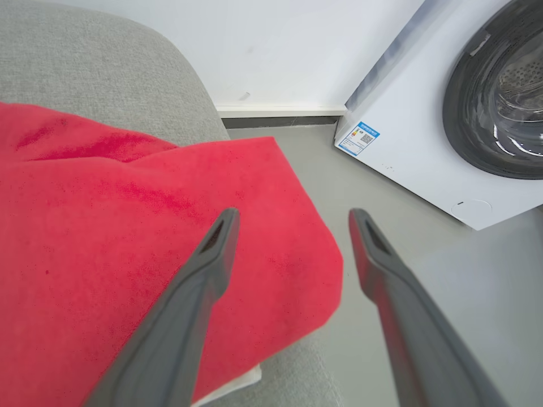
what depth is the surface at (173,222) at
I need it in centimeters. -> 14.2 cm
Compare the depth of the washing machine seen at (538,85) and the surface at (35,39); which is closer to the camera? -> the surface at (35,39)
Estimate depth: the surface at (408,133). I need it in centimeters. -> 72.3 cm
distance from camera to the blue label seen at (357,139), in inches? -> 31.3 in
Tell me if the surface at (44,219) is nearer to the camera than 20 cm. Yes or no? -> yes
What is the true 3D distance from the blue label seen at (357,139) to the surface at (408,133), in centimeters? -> 13.8 cm
